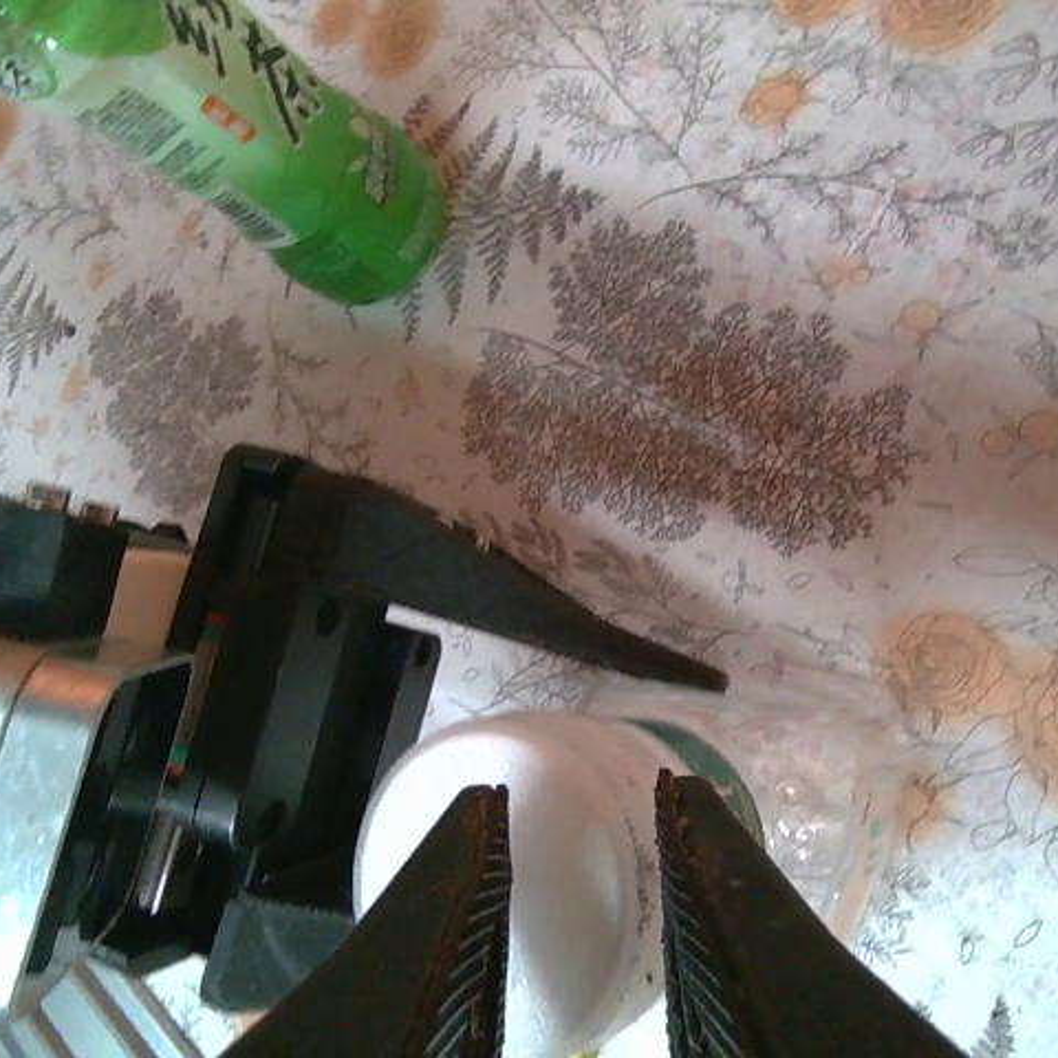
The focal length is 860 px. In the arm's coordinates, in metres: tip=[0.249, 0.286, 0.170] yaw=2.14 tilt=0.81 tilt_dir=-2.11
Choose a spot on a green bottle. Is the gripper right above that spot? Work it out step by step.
Green bottle: at (278, 190)
Going straight down, the gripper lands at: (585, 824)
Offset right in the picture ~ -0.142 m
Offset up in the picture ~ 0.180 m
Picture right, in the arm's axes = (cos(yaw), sin(yaw)) = (cos(2.14), sin(2.14)) = (-0.539, 0.842)
Picture up, in the arm's axes = (-sin(yaw), cos(yaw)) = (-0.842, -0.539)
Move = offset right * picture right + offset up * picture up = -0.142 * (-0.539, 0.842) + 0.180 * (-0.842, -0.539) = (-0.075, -0.217) m
Goal = tip + move = (0.249, 0.286) + (-0.075, -0.217) = (0.174, 0.069) m
Length of the move = sqrt((-0.075)**2 + (-0.217)**2) = 0.230 m
Lined up (within 0.02 m)? 0.230 >= 0.02, so no
